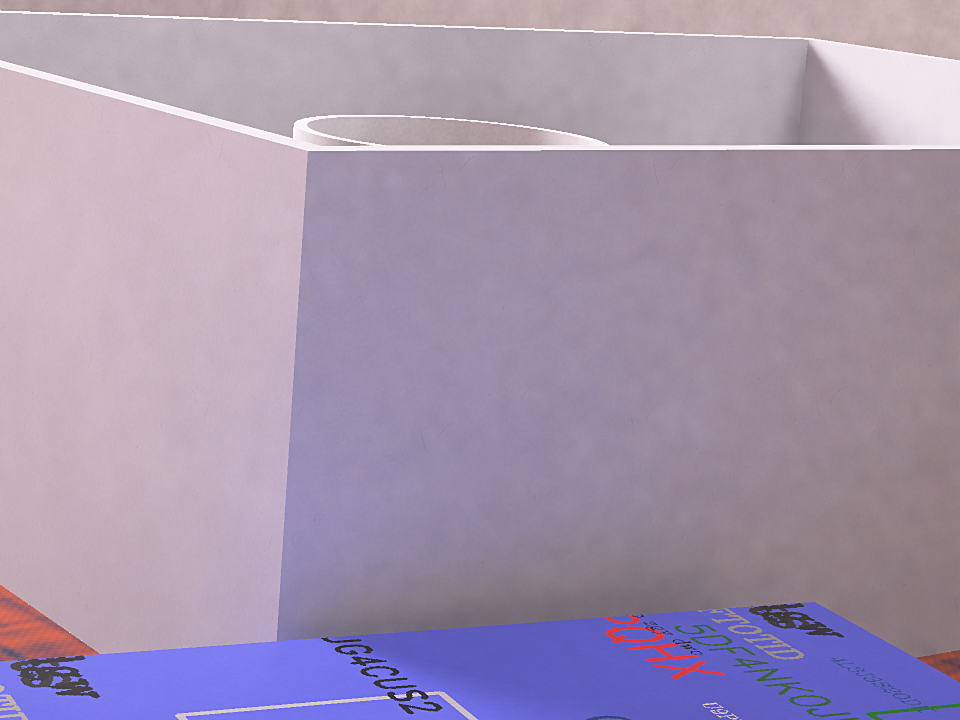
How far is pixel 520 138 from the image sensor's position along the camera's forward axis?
2.026 ft

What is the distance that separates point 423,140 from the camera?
621 mm

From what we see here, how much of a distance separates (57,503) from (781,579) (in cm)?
16.2

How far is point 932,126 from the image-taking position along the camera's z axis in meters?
0.842

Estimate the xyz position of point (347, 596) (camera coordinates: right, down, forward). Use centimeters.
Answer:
(-2.6, 4.6, 45.9)

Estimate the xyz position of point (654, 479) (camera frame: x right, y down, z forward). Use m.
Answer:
(0.037, 0.025, 0.498)

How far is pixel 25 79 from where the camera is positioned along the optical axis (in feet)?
1.742

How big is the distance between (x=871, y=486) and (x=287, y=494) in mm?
154

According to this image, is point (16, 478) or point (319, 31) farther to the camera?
point (319, 31)

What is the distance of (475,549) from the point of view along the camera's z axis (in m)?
0.475

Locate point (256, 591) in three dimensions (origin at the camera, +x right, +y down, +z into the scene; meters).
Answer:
(-0.043, 0.045, 0.457)

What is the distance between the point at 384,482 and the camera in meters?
0.459

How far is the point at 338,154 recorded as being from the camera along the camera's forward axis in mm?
437

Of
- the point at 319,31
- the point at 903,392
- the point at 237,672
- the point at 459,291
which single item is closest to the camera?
the point at 237,672

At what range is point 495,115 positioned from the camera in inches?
32.14

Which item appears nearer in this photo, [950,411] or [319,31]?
[950,411]

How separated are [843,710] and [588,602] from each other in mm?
81

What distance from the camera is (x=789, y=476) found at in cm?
52.1

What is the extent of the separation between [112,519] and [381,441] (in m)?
0.080

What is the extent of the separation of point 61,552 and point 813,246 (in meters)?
0.179

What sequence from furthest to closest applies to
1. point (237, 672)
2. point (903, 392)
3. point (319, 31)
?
point (319, 31) → point (903, 392) → point (237, 672)

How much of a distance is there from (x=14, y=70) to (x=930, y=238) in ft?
0.687

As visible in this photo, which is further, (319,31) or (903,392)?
(319,31)
